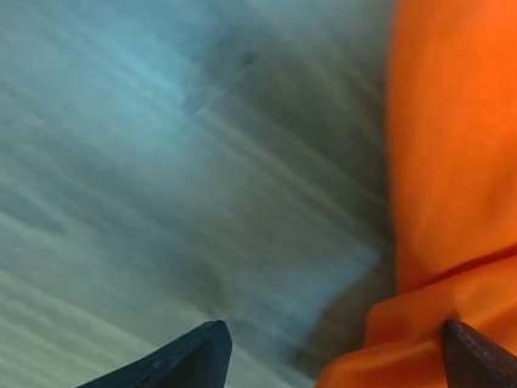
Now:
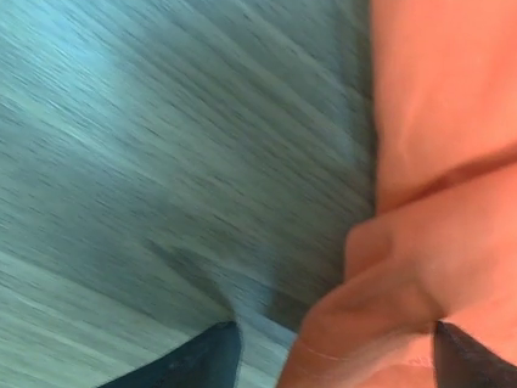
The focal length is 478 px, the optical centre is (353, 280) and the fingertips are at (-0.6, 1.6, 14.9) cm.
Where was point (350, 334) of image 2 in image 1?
[370, 387]
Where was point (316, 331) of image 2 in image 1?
[336, 381]
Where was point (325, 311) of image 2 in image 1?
[345, 367]
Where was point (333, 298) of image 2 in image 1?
[353, 357]
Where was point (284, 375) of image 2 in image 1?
out of view
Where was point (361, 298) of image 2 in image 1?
[381, 359]
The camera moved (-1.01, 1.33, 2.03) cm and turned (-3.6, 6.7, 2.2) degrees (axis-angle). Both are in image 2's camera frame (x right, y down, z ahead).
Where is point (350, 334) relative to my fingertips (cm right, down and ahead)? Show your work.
Match in image 1: (370, 387)
Lens distortion: small
Without the rotation = (370, 387) rotated by (3.6, -6.7, -2.2) degrees = (318, 356)
Parallax in x = 318 - 350 = -32 px
Pixels from centre = 318 - 353 = -35 px
Depth = (focal length * move right - pixels from centre * move ahead) / parallax = (478 * (-1.01) - (-35) * 2.03) / (-32) = (-482.78 - (-71.05)) / (-32) = -411.73 / (-32) = 12.9 cm
Right of the camera = (x - centre x) * depth / focal length = (350 - 353) * 12.9 / 478 = -0.1 cm
Down from the camera = (y - centre y) * depth / focal length = (334 - 280) * 12.9 / 478 = 1.5 cm
Offset = (right, down, depth) - fingertips = (-0.1, 1.5, 12.9) - (-0.6, 1.6, 14.9) = (0.5, -0.1, -2.0) cm
Would closing now pinch that exact spot? maybe
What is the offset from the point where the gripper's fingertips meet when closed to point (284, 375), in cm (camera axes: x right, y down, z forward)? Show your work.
Match in image 1: out of view, so can't triangulate
Estimated depth: about 15.0 cm
Right of the camera = (x - centre x) * depth / focal length = (284 - 353) * 15.0 / 478 = -2.2 cm
Down from the camera = (y - centre y) * depth / focal length = (375 - 280) * 15.0 / 478 = 3.0 cm
Offset = (right, down, depth) - fingertips = (-2.2, 3.0, 15.0) - (-0.6, 1.6, 14.9) = (-1.6, 1.4, 0.1) cm
Would closing now pinch that exact spot? yes
